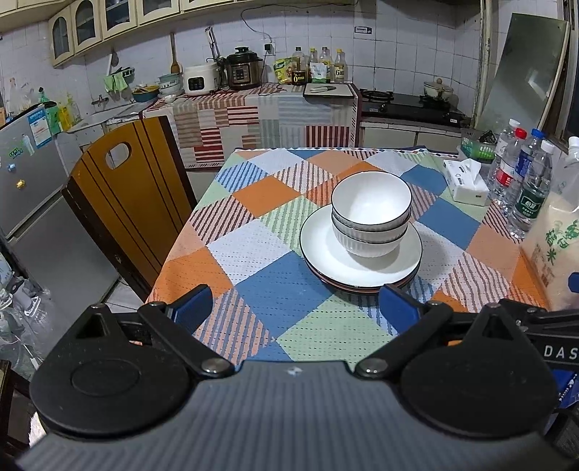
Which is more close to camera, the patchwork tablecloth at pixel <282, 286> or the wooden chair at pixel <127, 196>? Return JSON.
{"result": "patchwork tablecloth"}
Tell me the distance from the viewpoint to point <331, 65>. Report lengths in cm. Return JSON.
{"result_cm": 155.2}
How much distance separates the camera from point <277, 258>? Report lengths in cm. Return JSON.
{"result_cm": 46.9}
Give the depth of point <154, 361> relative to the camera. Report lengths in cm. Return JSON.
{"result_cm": 5.6}
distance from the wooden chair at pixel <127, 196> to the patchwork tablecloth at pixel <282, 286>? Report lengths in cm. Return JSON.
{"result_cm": 47.5}
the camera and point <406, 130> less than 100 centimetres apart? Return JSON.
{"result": false}
